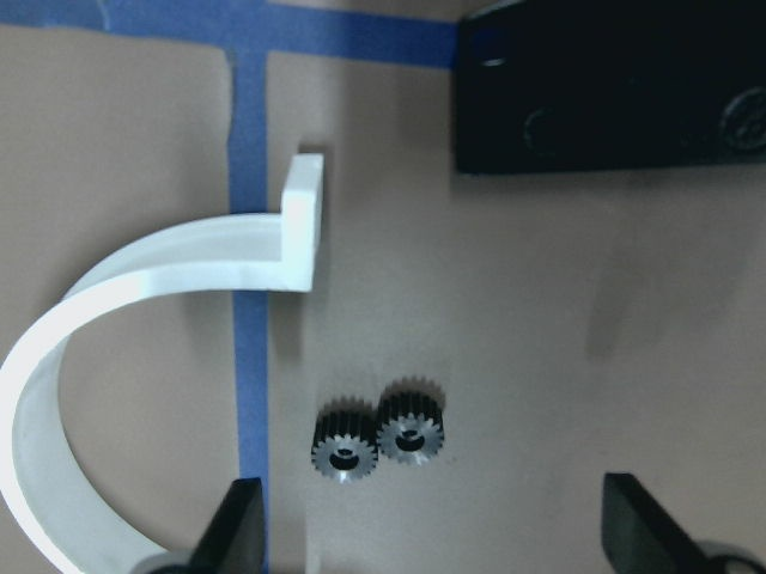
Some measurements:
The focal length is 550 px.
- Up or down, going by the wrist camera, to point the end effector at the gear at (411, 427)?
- Looks like up.
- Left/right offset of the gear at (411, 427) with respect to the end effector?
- 0.2 inches to the left, roughly.
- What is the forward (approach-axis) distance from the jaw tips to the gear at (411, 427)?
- 0.5 inches from the fingertips.
